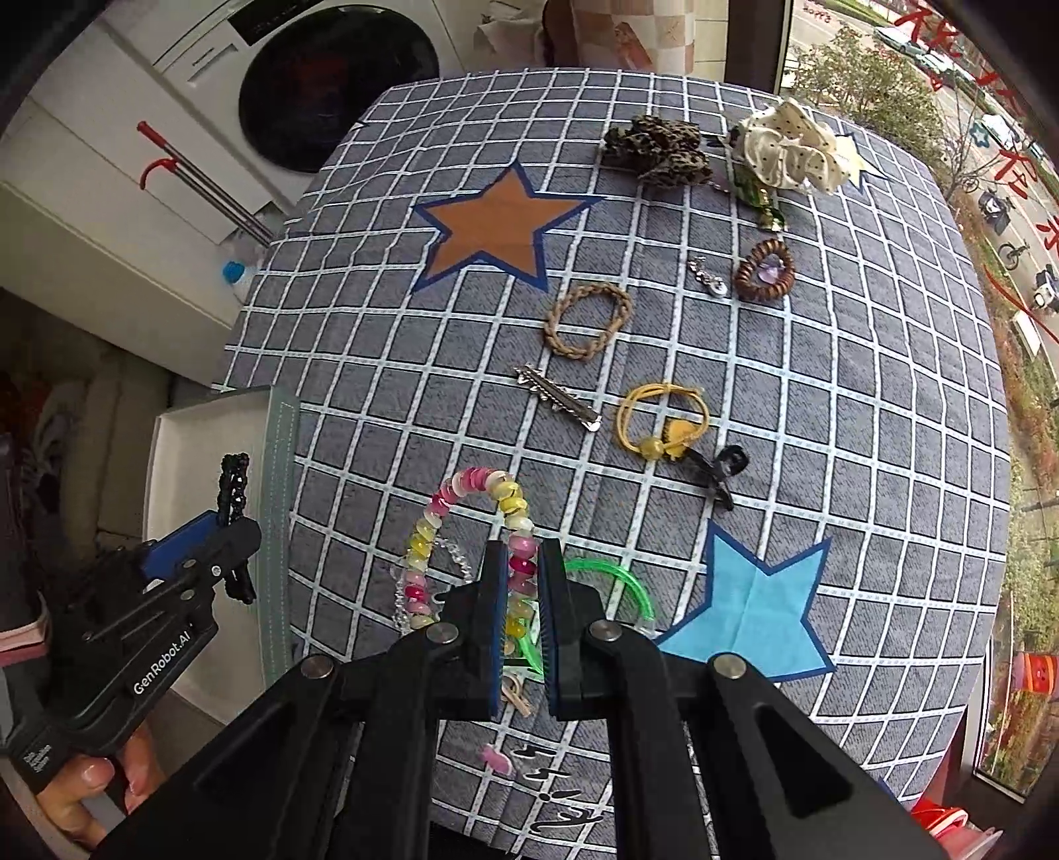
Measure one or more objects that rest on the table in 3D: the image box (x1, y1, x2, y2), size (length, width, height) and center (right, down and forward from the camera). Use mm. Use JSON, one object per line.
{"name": "black hair claw clip", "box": [684, 445, 749, 511], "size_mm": [42, 26, 22], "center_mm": [110, 21, 213]}
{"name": "brown coil hair tie", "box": [733, 238, 796, 301], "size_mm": [62, 37, 21], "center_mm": [169, -112, 237]}

